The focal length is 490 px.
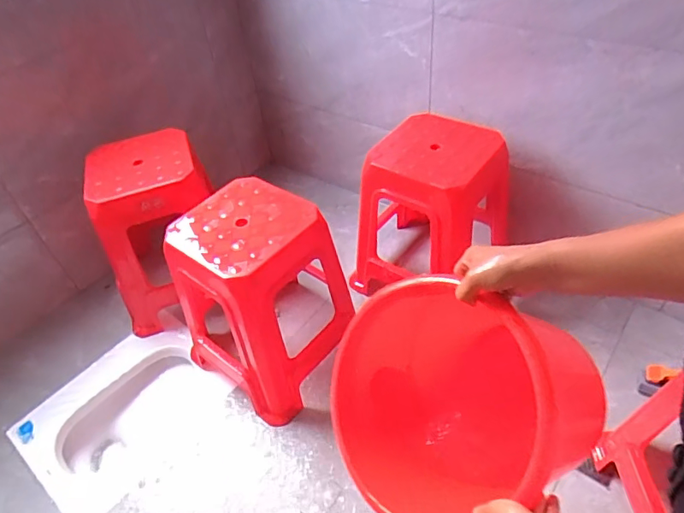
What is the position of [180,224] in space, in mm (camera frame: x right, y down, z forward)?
(-389, -77, 1175)

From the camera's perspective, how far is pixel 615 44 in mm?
1120

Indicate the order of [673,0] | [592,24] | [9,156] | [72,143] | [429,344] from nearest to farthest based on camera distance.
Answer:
1. [429,344]
2. [673,0]
3. [592,24]
4. [9,156]
5. [72,143]

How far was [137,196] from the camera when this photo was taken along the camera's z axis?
1.30 metres

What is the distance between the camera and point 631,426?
1052 millimetres

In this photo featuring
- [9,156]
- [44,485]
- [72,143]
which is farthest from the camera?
[72,143]

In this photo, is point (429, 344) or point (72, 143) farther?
point (72, 143)

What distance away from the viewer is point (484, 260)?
0.53 m

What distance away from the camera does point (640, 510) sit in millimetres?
1076

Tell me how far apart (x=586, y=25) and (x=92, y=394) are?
5.328ft

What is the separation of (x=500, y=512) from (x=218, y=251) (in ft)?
2.66

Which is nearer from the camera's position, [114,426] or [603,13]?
[603,13]

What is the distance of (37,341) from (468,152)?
4.670 feet

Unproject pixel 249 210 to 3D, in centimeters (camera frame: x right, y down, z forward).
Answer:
(-22.8, -11.3, 119.7)

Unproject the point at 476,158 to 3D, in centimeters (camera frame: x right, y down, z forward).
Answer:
(34.5, -25.1, 124.8)

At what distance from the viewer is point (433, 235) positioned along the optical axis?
1.30m

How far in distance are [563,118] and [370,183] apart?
0.54 meters

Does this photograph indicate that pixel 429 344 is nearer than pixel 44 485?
Yes

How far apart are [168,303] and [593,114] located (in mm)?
1312

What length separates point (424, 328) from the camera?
29.91 inches

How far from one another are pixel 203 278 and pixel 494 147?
0.80 m

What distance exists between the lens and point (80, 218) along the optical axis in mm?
1657

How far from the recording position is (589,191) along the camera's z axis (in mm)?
1390
